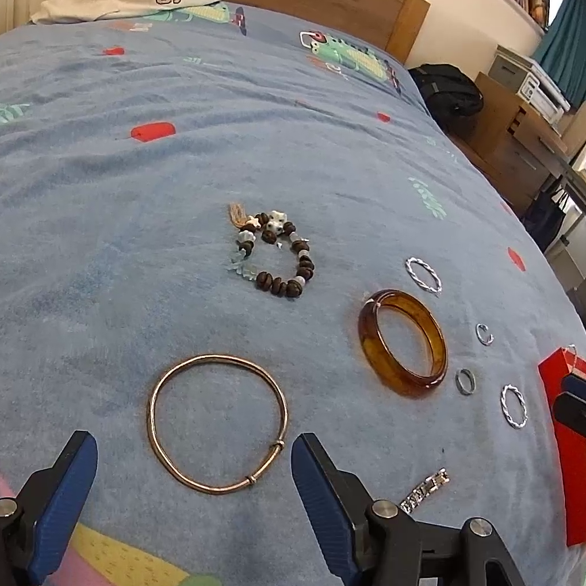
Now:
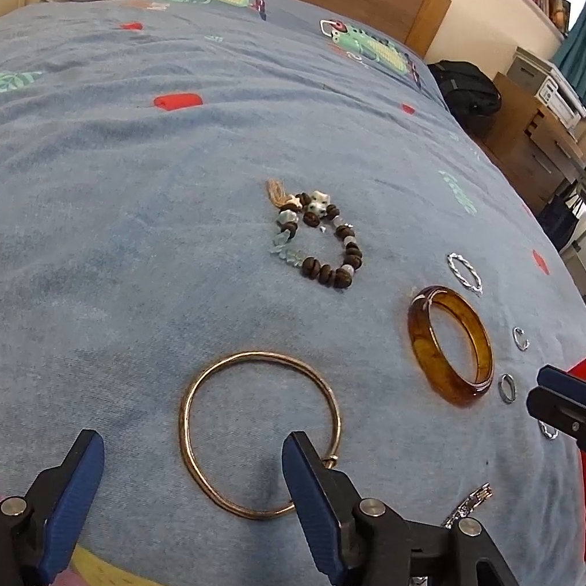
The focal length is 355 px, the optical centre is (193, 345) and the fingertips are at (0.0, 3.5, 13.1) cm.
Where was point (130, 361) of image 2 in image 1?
[106, 363]
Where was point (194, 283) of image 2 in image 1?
[158, 299]
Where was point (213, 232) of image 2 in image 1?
[176, 254]
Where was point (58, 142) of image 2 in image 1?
[46, 178]
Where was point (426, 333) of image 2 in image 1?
[373, 333]
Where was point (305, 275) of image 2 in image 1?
[258, 287]
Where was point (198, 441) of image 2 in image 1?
[162, 429]
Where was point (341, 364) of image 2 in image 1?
[288, 363]
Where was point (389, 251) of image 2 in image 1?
[341, 260]
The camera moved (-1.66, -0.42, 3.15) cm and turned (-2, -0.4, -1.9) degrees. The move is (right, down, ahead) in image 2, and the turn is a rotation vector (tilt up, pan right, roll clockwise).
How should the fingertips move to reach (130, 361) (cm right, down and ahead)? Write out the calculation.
Same point in image 1: (106, 363)
Lens distortion: small
Without the rotation = (106, 363) rotated by (2, 0.4, 1.9) degrees = (108, 348)
Disparity in x = 108 - 130 = -22 px
Pixels from centre = 108 - 193 = -85 px
Depth = (focal length * move right - pixels from centre * move ahead) / disparity = (355 * (-1.66) - (-85) * 3.15) / (-22) = (-589.3 - (-267.75)) / (-22) = -321.55 / (-22) = 14.6 cm
Right of the camera = (x - centre x) * depth / focal length = (130 - 193) * 14.6 / 355 = -2.6 cm
Down from the camera = (y - centre y) * depth / focal length = (361 - 345) * 14.6 / 355 = 0.7 cm
From the fingertips = (right, down, depth) - fingertips = (-2.6, 0.7, 14.6) - (0.0, 3.5, 13.1) = (-2.6, -2.8, 1.5) cm
Between the fingers? no
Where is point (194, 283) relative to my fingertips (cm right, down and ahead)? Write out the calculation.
Same point in image 1: (158, 299)
Lens distortion: small
Without the rotation = (158, 299) rotated by (2, 0.4, 1.9) degrees = (162, 285)
Disparity in x = 162 - 194 = -32 px
Pixels from centre = 162 - 193 = -31 px
Depth = (focal length * move right - pixels from centre * move ahead) / disparity = (355 * (-1.66) - (-31) * 3.15) / (-32) = (-589.3 - (-97.65)) / (-32) = -491.65 / (-32) = 15.4 cm
Right of the camera = (x - centre x) * depth / focal length = (194 - 193) * 15.4 / 355 = 0.0 cm
Down from the camera = (y - centre y) * depth / focal length = (283 - 345) * 15.4 / 355 = -2.7 cm
From the fingertips = (right, down, depth) - fingertips = (0.0, -2.7, 15.4) - (0.0, 3.5, 13.1) = (0.0, -6.2, 2.3) cm
Between the fingers? no
